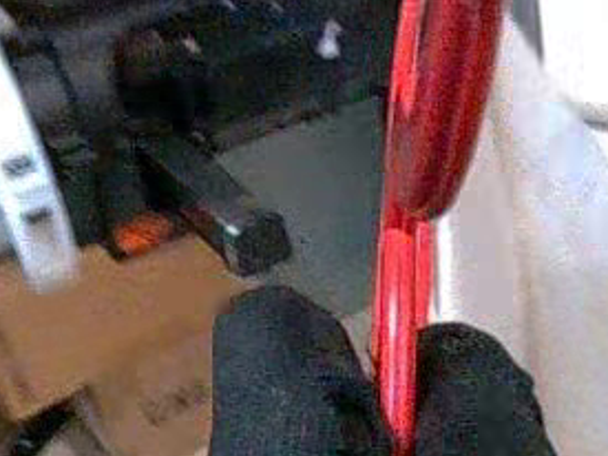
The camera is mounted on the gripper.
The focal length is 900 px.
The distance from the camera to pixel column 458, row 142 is 6.7 cm.
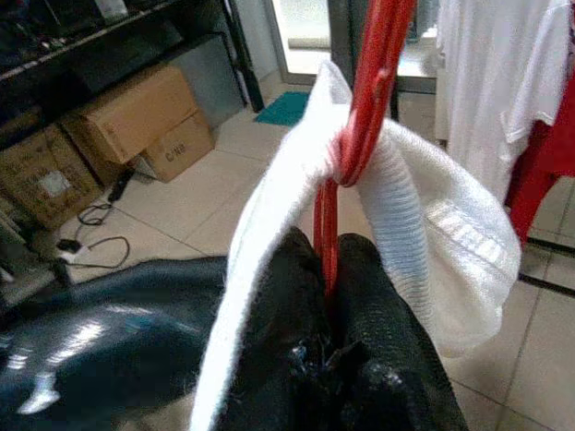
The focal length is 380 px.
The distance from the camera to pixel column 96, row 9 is 132.1 cm.
